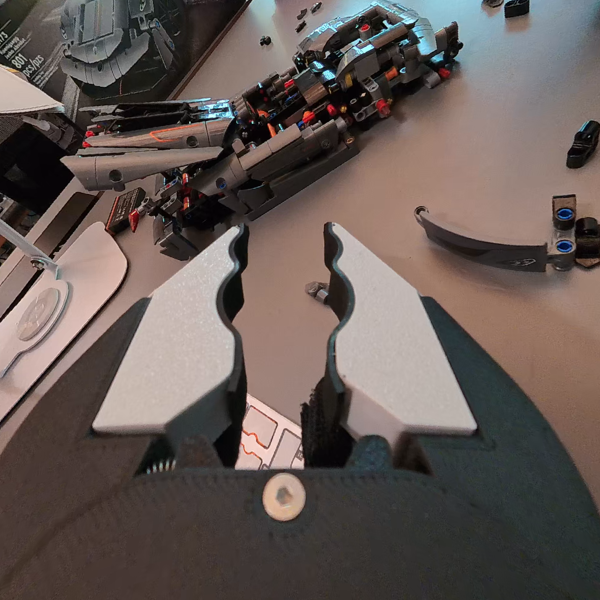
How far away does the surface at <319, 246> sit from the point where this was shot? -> It's about 23cm away.
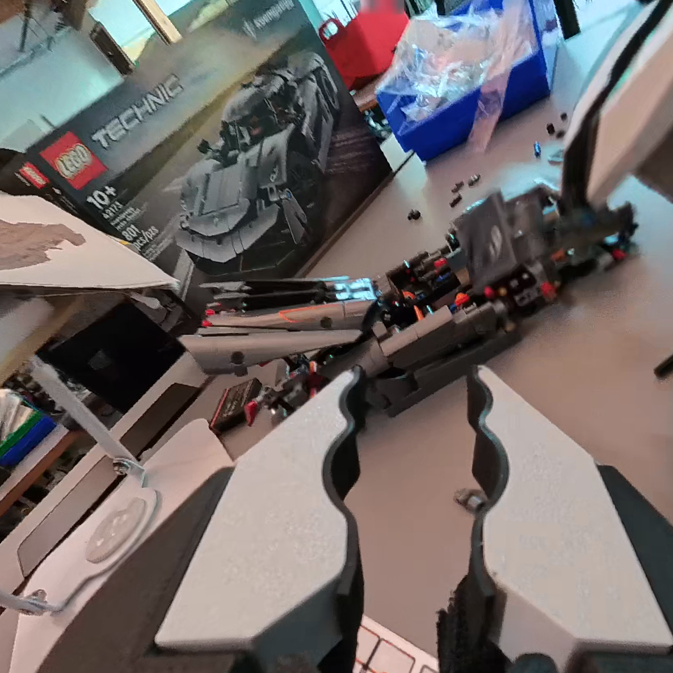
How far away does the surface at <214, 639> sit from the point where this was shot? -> It's about 6cm away.
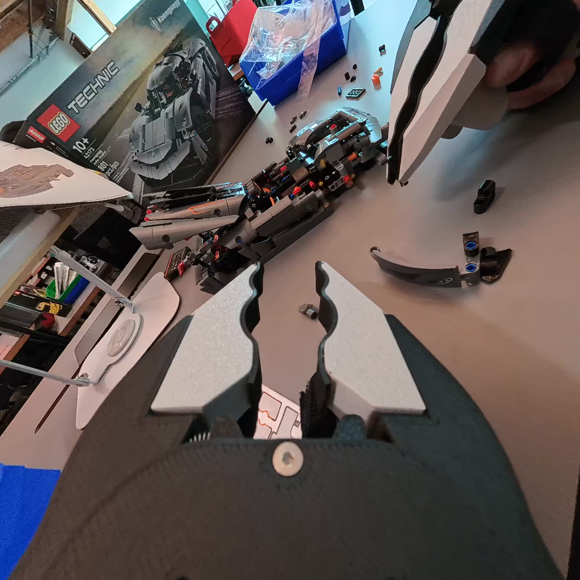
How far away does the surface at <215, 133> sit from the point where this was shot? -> It's about 58cm away.
